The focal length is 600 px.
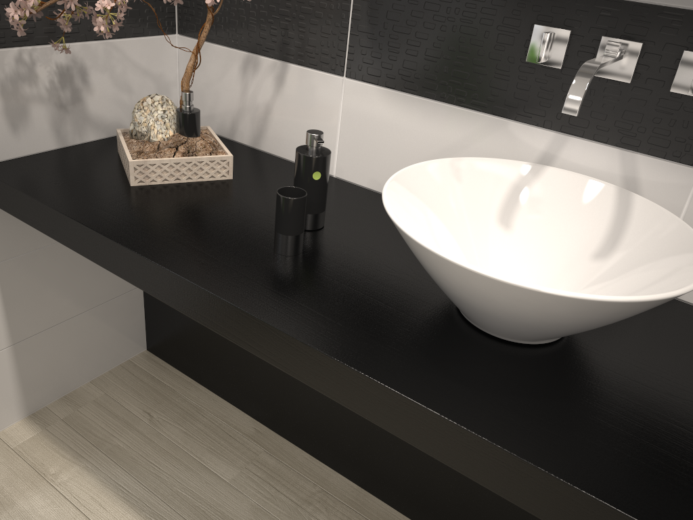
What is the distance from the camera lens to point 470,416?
89 cm

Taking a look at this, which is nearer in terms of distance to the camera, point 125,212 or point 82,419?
point 125,212

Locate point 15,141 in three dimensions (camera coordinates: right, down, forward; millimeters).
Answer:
(-865, -257, 1569)

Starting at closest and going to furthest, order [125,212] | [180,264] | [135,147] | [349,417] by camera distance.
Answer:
[180,264]
[125,212]
[135,147]
[349,417]

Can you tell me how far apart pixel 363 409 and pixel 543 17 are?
2.87 ft

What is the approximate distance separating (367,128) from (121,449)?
3.99 ft

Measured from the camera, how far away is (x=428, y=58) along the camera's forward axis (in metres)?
1.42

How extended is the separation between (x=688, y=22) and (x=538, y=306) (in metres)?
0.66

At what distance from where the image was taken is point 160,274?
1.19 meters

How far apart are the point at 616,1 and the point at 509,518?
1.21 meters

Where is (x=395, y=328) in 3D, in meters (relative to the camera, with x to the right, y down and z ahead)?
(0.09, 0.16, 1.07)

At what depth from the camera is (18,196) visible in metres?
1.42

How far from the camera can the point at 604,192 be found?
1234 mm

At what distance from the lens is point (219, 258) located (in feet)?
4.04

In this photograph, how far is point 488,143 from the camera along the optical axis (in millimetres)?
1406

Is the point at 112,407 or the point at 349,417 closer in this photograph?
the point at 349,417

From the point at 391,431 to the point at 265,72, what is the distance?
1139mm

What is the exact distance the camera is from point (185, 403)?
2.03m

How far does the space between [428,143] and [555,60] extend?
361 mm

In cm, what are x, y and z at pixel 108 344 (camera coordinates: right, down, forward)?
(-83, 36, 208)

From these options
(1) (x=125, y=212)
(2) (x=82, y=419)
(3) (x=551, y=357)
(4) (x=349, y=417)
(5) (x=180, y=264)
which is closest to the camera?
(3) (x=551, y=357)

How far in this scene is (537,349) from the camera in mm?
1063

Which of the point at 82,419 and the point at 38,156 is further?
the point at 82,419
